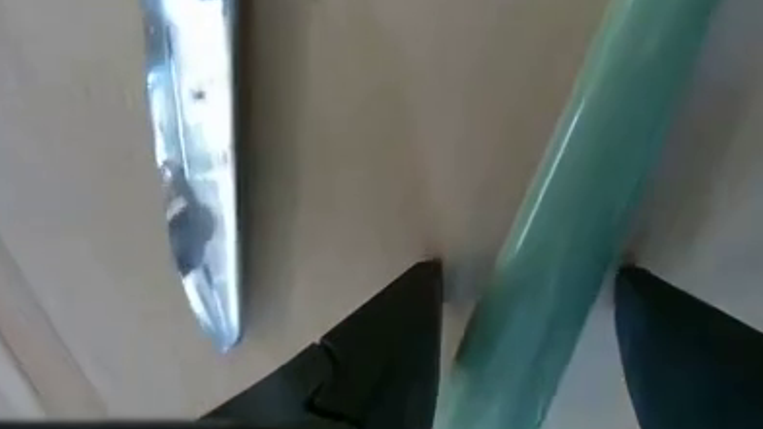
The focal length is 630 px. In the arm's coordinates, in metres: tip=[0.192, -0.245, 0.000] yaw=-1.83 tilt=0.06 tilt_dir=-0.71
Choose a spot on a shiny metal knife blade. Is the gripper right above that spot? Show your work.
Shiny metal knife blade: pixel (195, 111)
Where the gripper would land: (526, 301)
Offset right in the image ≈ -0.052 m
Offset up in the image ≈ 0.034 m
Image right, in the arm's axes = (cos(yaw), sin(yaw)) = (cos(-1.83), sin(-1.83)) = (-0.256, -0.967)
Image up, in the arm's axes = (-sin(yaw), cos(yaw)) = (0.967, -0.256)
Move = offset right · image right + offset up · image up = -0.052 · (-0.256, -0.967) + 0.034 · (0.967, -0.256) = (0.046, 0.042) m
New position = tip + move = (0.192, -0.245) + (0.046, 0.042) = (0.238, -0.203) m
Length of the move = √(0.046² + 0.042²) = 0.062 m
Lined up (within 0.02 m)? 0.062 ≥ 0.02, so no
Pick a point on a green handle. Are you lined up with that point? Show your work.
Green handle: pixel (571, 247)
Where the gripper would land: (526, 301)
Offset right in the image ≈ 0.006 m
Offset up in the image ≈ 0.012 m
Image right, in the arm's axes = (cos(yaw), sin(yaw)) = (cos(-1.83), sin(-1.83)) = (-0.256, -0.967)
Image up, in the arm's axes = (-sin(yaw), cos(yaw)) = (0.967, -0.256)
Move = offset right · image right + offset up · image up = 0.006 · (-0.256, -0.967) + 0.012 · (0.967, -0.256) = (0.010, -0.009) m
New position = tip + move = (0.192, -0.245) + (0.010, -0.009) = (0.202, -0.254) m
Length of the move = √(0.010² + (-0.009)²) = 0.013 m
Lined up (within 0.02 m)? 0.013 < 0.02, so yes
